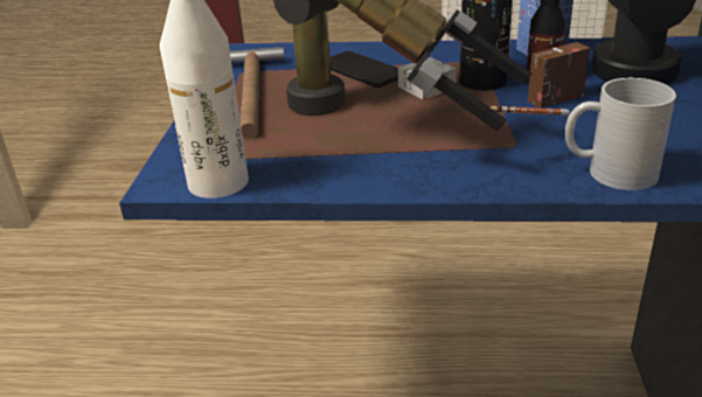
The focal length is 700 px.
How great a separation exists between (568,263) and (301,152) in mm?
1234

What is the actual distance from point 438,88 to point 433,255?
4.026 feet

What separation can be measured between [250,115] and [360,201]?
9.90 inches

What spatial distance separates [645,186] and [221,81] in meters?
0.513

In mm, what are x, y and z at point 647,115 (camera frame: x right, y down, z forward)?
(332, -93, 780)

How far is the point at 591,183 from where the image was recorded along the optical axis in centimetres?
85.0

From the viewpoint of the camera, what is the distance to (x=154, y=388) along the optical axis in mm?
1649

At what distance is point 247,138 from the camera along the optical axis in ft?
3.246

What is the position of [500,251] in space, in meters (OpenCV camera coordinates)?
(0.429, 0.153, 2.018)

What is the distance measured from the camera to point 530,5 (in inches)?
45.80

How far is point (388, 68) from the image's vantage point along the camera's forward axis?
45.94 inches

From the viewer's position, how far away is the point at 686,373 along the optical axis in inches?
52.15

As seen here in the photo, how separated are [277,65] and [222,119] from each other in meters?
0.429

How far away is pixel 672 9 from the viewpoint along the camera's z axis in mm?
1018

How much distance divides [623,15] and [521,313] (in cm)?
92.9

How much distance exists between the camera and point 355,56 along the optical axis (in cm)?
121.9

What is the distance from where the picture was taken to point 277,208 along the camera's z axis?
856 mm

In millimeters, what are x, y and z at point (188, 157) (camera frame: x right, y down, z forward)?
(-194, -50, 844)
